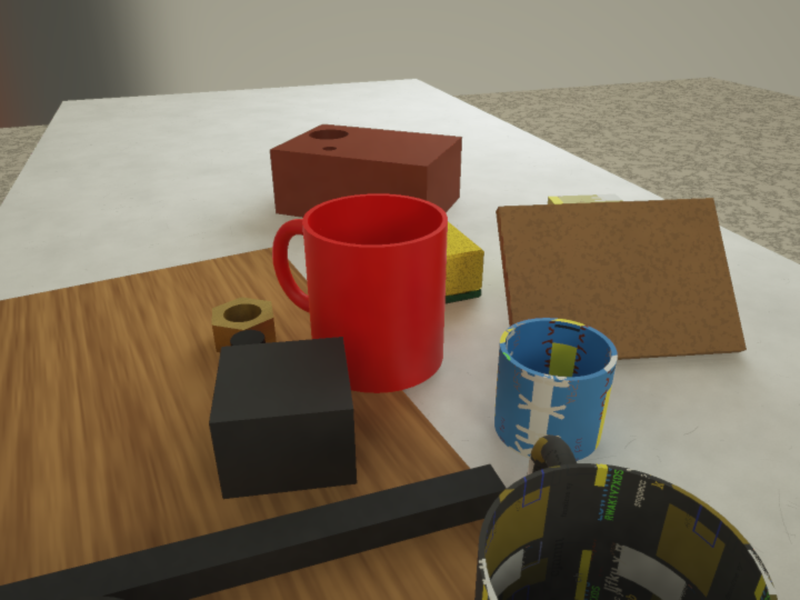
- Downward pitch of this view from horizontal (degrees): 29
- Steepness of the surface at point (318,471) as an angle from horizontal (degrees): 90
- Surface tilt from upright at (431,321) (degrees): 0
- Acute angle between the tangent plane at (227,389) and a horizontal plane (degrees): 0
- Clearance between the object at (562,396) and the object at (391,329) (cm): 4.6
